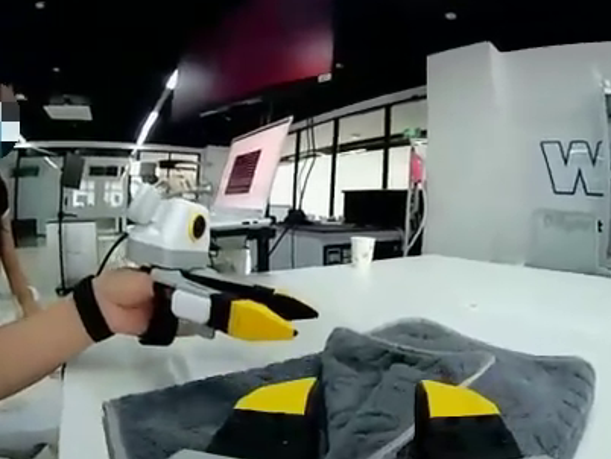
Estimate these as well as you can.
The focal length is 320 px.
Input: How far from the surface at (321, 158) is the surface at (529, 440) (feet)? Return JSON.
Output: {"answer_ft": 17.0}
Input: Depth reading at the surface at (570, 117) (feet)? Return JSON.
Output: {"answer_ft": 6.0}
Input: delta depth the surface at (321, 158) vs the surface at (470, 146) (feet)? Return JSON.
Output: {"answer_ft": 8.9}
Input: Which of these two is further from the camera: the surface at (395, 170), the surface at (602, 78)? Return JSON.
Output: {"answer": "surface at (395, 170)"}
